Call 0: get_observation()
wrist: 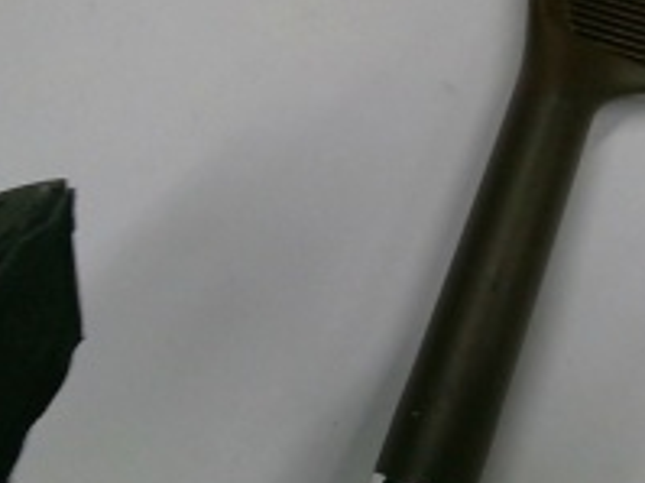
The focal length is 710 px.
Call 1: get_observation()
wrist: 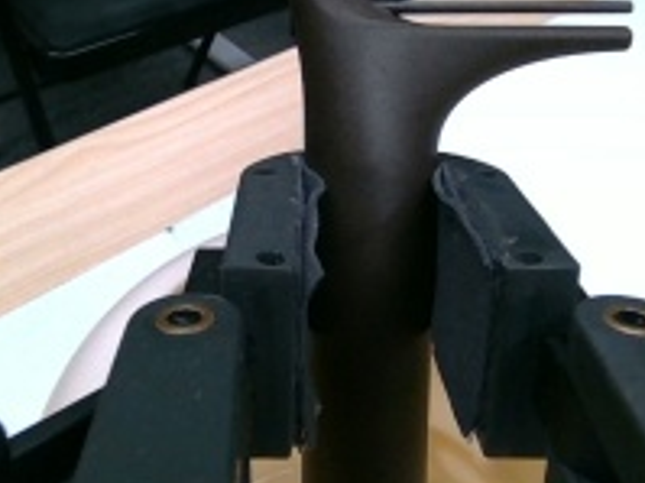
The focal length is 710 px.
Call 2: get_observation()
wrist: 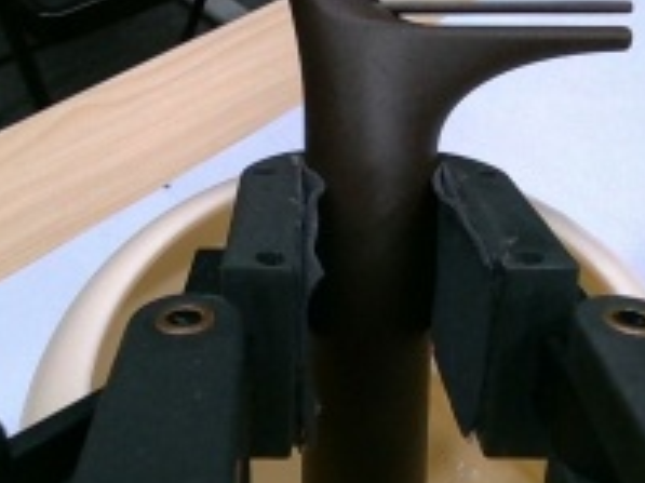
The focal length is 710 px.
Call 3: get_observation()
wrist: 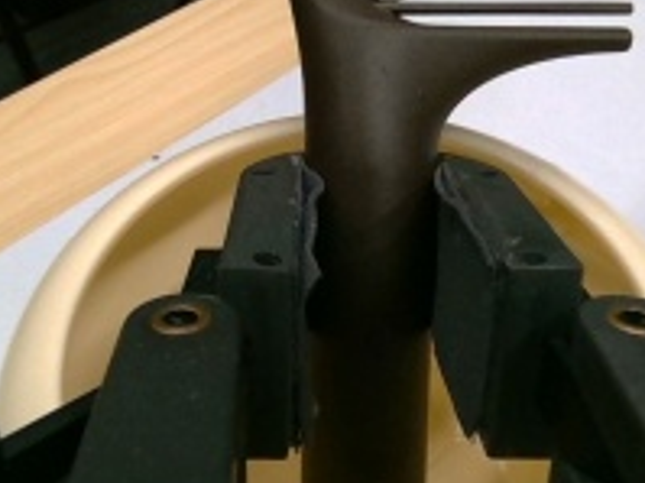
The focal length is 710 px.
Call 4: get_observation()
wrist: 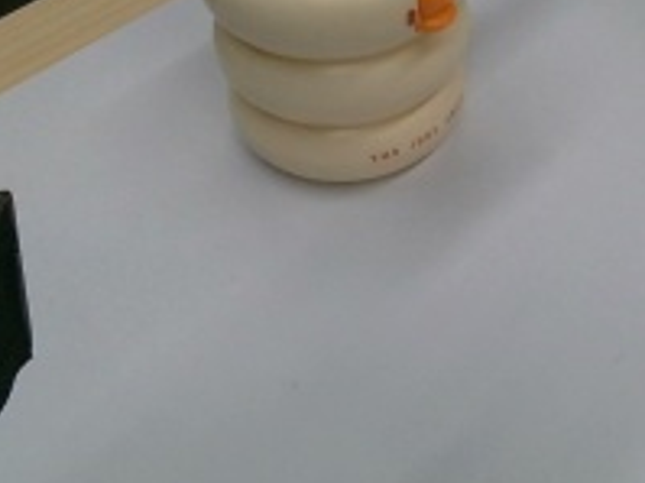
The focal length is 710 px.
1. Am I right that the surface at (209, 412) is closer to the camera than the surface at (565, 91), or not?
Yes
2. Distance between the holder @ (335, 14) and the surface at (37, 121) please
Approximately 18.5 centimetres
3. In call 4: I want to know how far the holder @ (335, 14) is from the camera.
Approximately 22.6 centimetres
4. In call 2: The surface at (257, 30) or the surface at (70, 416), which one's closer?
The surface at (70, 416)
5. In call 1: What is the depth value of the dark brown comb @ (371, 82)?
Approximately 9.7 centimetres
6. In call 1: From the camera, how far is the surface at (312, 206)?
Approximately 9.6 centimetres
